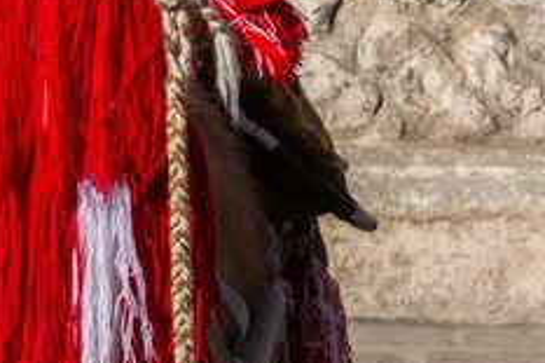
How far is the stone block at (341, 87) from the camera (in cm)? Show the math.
Opposite edges: (301, 70), (376, 113)
Actual size ≈ 22.5 cm
Size in pixels = √((376 - 301)² + (113 - 70)²) = 86 px
Focal length ≈ 2200 px
Distance from the camera = focal length × actual size / size in pixels = 2200 × 22.5 / 86 = 575.6 cm
